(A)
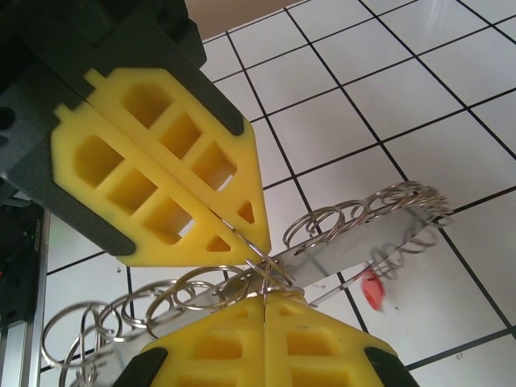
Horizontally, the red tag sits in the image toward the right.
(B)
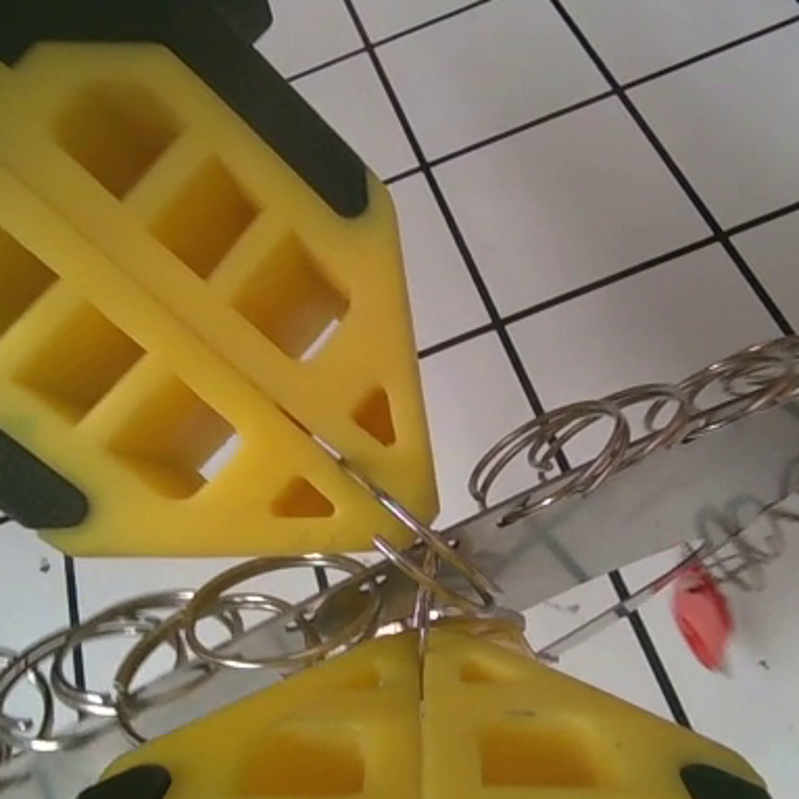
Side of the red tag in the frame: right.
